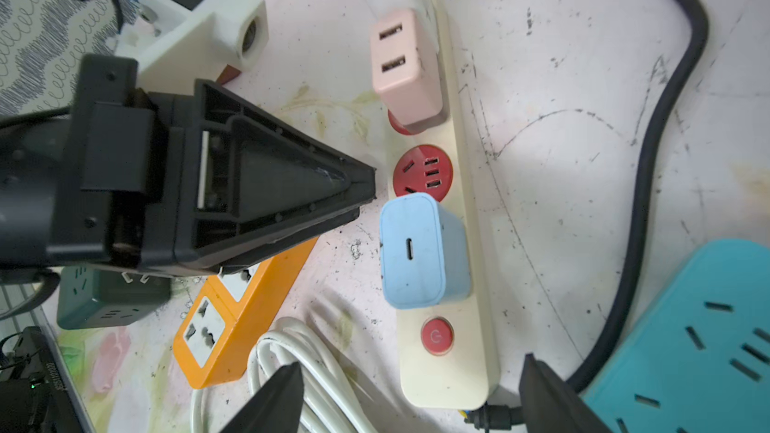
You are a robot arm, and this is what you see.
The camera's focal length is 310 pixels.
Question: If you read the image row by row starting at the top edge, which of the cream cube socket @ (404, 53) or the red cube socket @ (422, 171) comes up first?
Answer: the cream cube socket

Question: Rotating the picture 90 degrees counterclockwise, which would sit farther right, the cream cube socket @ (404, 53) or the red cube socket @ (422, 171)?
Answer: the red cube socket

